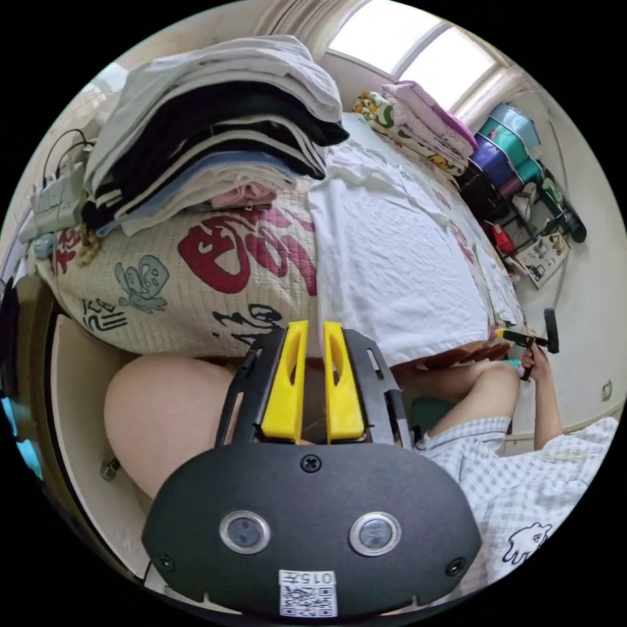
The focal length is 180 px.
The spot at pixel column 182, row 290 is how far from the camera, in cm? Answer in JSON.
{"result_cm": 23.4}
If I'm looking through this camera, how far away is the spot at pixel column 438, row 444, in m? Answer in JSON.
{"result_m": 0.393}
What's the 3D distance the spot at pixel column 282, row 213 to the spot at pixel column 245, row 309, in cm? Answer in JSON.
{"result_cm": 21.7}
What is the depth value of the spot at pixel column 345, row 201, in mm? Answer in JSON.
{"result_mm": 402}
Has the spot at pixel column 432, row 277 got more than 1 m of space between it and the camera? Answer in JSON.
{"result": false}
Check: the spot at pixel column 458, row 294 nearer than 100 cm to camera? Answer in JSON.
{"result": true}
